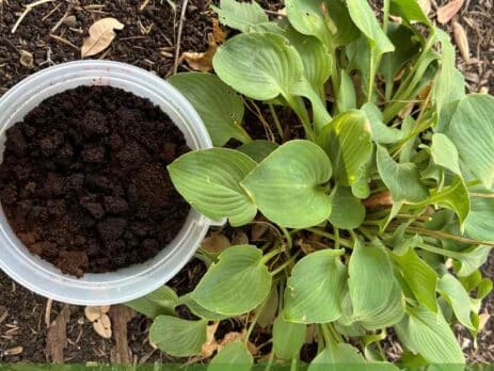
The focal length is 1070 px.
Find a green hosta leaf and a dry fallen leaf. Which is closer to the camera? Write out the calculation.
Green hosta leaf: pixel (292, 184), depth ≈ 62.8 cm
Dry fallen leaf: pixel (100, 36), depth ≈ 72.9 cm
Depths: 62.8 < 72.9
Closer: green hosta leaf
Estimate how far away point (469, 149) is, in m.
0.639
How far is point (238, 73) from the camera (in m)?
0.655
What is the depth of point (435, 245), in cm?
72.8
